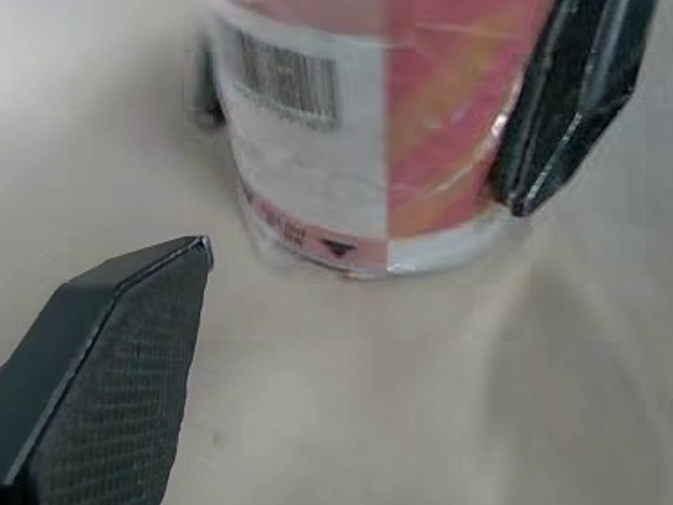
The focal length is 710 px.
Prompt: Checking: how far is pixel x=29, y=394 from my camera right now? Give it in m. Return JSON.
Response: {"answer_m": 0.067}

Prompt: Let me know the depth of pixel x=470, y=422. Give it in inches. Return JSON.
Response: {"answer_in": 4.3}

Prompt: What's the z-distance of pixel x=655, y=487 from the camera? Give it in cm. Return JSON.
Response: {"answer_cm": 9.8}

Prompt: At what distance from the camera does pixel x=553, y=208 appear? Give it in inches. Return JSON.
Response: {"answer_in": 5.2}

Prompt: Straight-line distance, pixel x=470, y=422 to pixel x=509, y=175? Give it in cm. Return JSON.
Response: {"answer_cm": 4.2}

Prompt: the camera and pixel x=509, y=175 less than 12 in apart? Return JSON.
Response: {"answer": true}

